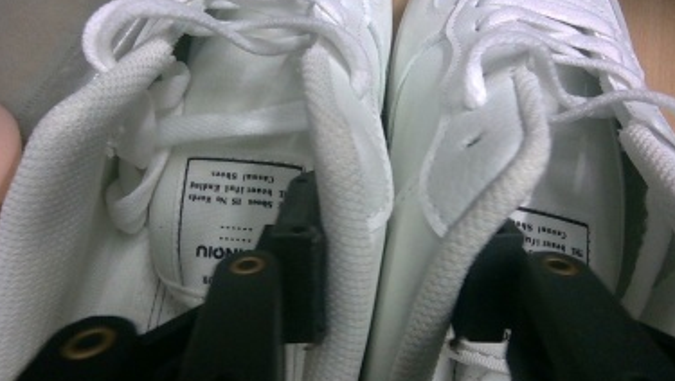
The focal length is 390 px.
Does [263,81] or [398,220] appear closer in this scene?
[398,220]

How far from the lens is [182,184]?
0.118 metres

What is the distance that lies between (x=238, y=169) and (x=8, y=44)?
15.9cm

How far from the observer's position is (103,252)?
4.59 inches

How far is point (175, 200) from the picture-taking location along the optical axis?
11.8 cm

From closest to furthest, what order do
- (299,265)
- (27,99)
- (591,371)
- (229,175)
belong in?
(591,371) < (299,265) < (229,175) < (27,99)

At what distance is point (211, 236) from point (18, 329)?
1.90 inches

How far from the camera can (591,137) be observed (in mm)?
134

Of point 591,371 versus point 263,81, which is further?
point 263,81

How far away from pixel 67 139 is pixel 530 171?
8.9 cm

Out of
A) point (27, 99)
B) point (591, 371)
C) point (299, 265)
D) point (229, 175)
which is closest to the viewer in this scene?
point (591, 371)

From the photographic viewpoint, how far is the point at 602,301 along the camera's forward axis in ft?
0.200

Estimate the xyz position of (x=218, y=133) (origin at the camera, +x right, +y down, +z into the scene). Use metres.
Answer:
(-0.036, -0.017, 0.117)

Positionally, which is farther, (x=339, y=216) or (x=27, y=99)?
(x=27, y=99)

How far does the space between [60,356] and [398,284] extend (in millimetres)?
60

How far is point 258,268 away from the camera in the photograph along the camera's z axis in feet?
0.236

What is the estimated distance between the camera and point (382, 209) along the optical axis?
90 millimetres

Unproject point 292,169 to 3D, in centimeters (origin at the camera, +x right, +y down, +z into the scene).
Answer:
(-1.3, -0.6, 11.0)

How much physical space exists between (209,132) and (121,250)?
0.050 meters

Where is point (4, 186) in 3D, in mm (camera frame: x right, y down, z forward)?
(-127, -2, 150)

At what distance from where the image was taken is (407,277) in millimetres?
84

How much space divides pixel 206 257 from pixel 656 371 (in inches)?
4.00

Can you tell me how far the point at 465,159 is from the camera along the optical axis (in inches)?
3.48
